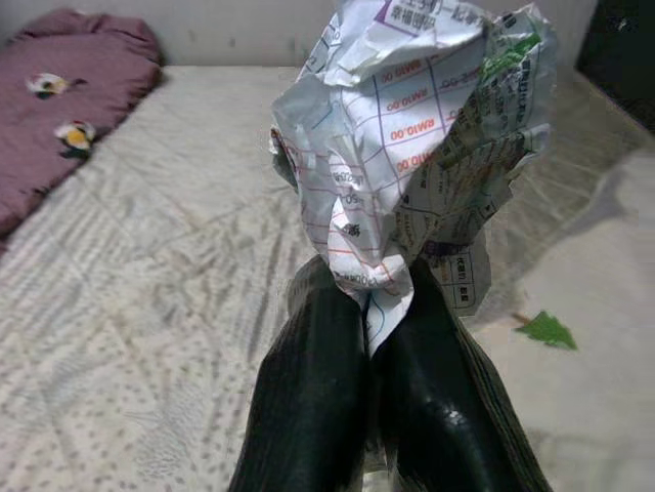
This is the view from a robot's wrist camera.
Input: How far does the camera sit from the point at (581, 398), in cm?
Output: Somewhere near 32.6cm.
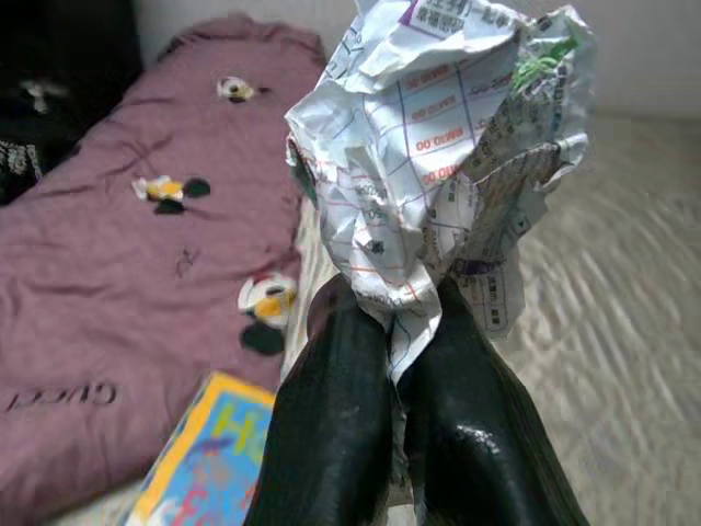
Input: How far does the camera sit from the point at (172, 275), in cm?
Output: Somewhere near 60.5cm.
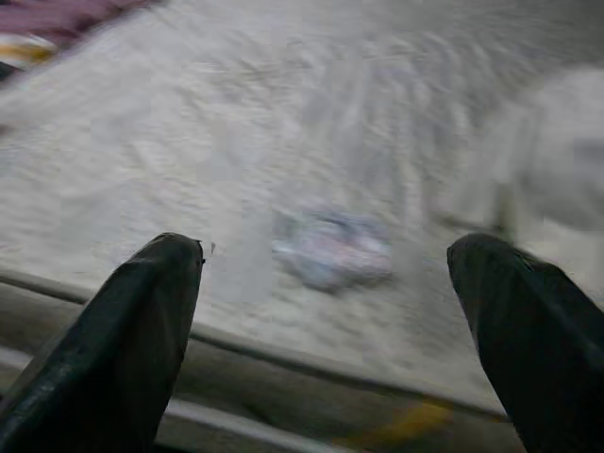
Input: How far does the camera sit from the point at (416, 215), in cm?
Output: Somewhere near 38.5cm.
